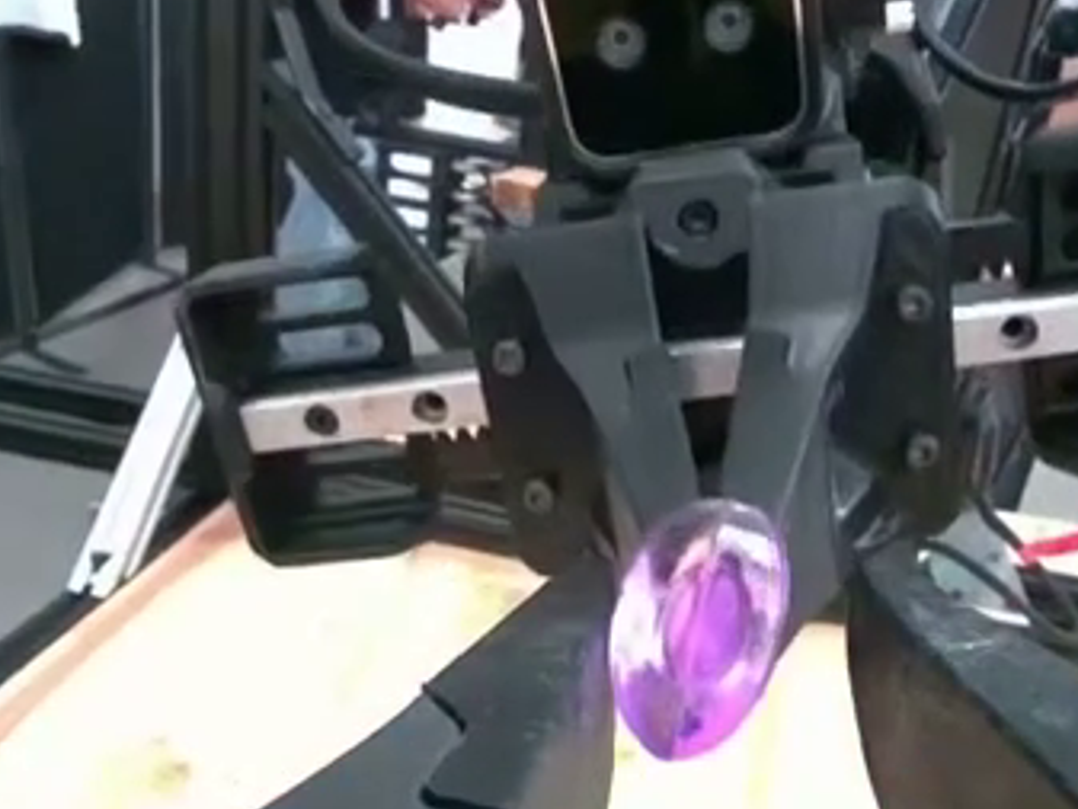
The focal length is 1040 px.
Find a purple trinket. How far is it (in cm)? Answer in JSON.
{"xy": [698, 625], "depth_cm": 9.8}
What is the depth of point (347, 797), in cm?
6.0
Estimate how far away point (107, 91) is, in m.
2.842
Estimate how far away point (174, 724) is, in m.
0.414
